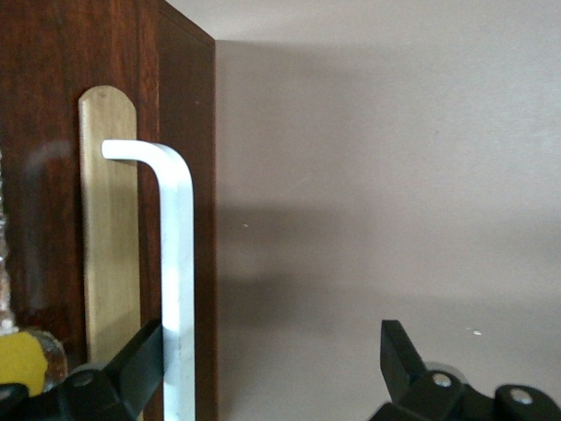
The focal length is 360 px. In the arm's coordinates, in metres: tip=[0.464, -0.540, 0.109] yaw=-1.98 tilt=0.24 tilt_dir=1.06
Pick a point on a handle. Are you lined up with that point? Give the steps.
Handle: pixel (177, 256)
Going straight down, the gripper lands at: (320, 272)
Gap right in the picture: about -0.026 m
Gap up in the picture: about 0.045 m
Picture right, in the arm's axes = (cos(yaw), sin(yaw)) = (cos(-1.98), sin(-1.98)) = (-0.398, -0.917)
Picture up, in the arm's axes = (-sin(yaw), cos(yaw)) = (0.917, -0.398)
Move = gap right * picture right + gap up * picture up = -0.026 * (-0.398, -0.917) + 0.045 * (0.917, -0.398) = (0.052, 0.006) m
New position = tip + move = (0.464, -0.540) + (0.052, 0.006) = (0.516, -0.534) m
Length of the move = sqrt(0.052^2 + 0.006^2) = 0.052 m
Lined up (within 0.02 m)? 0.052 >= 0.02, so no
